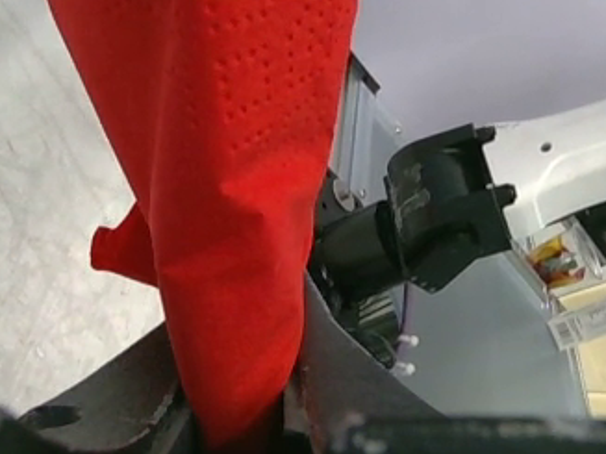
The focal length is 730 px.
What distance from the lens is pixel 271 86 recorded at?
7.1 cm

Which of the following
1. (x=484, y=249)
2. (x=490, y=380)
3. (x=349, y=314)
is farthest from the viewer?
(x=490, y=380)

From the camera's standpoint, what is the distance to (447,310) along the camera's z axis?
0.72 metres

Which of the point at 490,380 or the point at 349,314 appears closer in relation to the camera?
the point at 349,314

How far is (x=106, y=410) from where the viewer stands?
0.08 meters

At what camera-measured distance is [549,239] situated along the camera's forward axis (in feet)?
3.52

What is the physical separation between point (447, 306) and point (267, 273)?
0.66 meters

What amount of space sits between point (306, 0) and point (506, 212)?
39.4 cm

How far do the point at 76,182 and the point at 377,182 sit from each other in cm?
37.4

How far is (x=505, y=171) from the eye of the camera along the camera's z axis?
44.4 centimetres

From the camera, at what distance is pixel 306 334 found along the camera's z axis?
0.334 feet

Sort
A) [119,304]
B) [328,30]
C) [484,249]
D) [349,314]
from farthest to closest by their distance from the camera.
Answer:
[349,314], [484,249], [119,304], [328,30]

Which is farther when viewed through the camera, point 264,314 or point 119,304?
point 119,304

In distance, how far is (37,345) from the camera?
326mm

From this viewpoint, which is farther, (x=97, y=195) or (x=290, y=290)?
(x=97, y=195)

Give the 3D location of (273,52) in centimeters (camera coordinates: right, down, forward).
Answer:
(-0.3, -1.7, 7.0)

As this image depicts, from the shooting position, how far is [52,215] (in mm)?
362

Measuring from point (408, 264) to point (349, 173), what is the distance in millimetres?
191

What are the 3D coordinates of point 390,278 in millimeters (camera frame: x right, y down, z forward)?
(60, 35, 508)

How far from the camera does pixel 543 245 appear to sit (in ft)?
3.50

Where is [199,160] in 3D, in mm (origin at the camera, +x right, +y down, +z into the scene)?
(-10, -7, 73)

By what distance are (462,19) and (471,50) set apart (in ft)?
0.13

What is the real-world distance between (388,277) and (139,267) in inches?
16.00
